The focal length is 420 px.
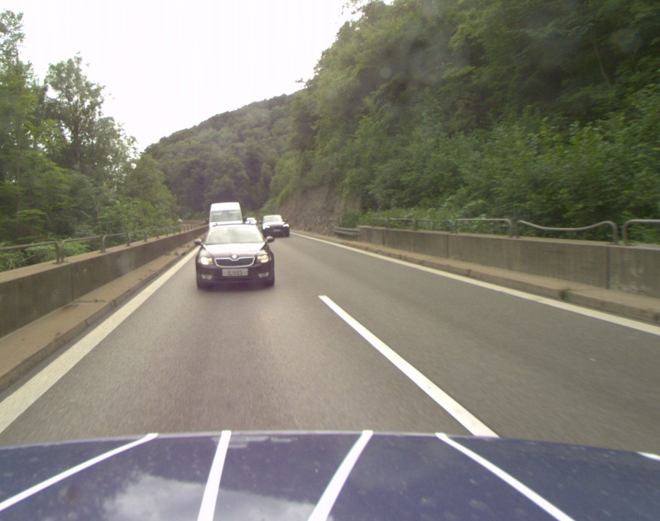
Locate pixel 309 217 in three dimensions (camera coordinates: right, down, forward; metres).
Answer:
(-2.10, -3.84, 37.57)

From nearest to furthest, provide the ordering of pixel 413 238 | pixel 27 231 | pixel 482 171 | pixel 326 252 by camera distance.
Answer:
1. pixel 413 238
2. pixel 326 252
3. pixel 482 171
4. pixel 27 231

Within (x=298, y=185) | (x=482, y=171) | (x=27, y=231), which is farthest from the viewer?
(x=298, y=185)

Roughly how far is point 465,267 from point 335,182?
1899cm

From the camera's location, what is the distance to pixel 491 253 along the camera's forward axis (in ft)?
35.7

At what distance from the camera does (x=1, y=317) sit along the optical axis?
444 centimetres

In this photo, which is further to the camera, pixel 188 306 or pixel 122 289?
pixel 122 289

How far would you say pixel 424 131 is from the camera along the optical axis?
74.6 ft

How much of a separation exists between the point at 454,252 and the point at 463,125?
46.2 ft

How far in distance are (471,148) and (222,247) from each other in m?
14.1

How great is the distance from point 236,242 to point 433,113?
60.1 ft

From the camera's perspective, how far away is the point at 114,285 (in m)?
9.28

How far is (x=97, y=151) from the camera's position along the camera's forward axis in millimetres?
40060

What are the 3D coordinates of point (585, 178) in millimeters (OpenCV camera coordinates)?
(6233, -2161, 12421)

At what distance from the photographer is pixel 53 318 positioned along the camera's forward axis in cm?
599

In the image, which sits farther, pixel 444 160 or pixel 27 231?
pixel 27 231

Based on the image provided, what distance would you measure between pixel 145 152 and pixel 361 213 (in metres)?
40.6

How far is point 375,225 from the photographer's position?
65.6ft

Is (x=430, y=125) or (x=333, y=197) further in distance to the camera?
(x=333, y=197)

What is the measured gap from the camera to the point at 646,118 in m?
15.7

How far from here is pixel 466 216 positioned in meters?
17.6

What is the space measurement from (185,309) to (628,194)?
10936 mm

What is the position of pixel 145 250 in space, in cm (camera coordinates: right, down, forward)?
(-603, -28, 1272)
